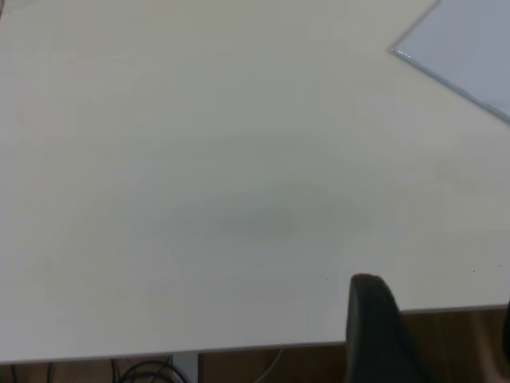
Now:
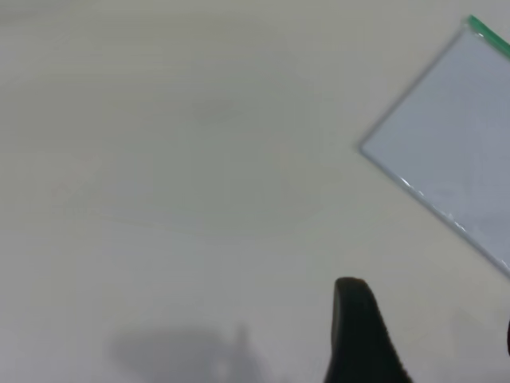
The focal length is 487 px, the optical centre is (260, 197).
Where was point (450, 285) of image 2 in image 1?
[486, 156]
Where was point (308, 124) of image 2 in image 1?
[340, 35]
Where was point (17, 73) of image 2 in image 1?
[91, 13]
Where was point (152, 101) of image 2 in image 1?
[201, 27]
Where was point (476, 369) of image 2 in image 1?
out of view
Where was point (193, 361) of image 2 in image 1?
[242, 225]
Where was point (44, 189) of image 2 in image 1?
[112, 96]
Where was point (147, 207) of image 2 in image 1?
[199, 105]
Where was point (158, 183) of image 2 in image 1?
[208, 87]
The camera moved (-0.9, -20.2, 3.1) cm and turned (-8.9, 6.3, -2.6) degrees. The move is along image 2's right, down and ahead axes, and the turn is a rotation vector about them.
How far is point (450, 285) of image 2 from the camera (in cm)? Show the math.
In image 1: (486, 156)
Lens distortion: small
With the camera's turn undone = (486, 156) rotated by (8.9, -6.3, 2.6) degrees = (431, 91)
Parallax in y = 91 − 285 = -194 px
Pixels from centre = 91 − 197 = -106 px
Depth = (focal length × move down − pixels from centre × move ahead) / parallax = (487 × (-20.2) − (-106) × 3.1) / (-194) = (-9837.4 − (-328.6)) / (-194) = -9508.8 / (-194) = 49.0 cm
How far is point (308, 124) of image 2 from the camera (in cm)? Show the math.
In image 1: (340, 35)
Lens distortion: small
With the camera's turn undone = (340, 35) rotated by (8.9, -6.3, 2.6) degrees = (299, -49)
Parallax in y = -49 − 124 = -173 px
Pixels from centre = -49 − 197 = -246 px
Depth = (focal length × move down − pixels from centre × move ahead) / parallax = (487 × (-20.2) − (-246) × 3.1) / (-173) = (-9837.4 − (-762.6)) / (-173) = -9074.8 / (-173) = 52.5 cm
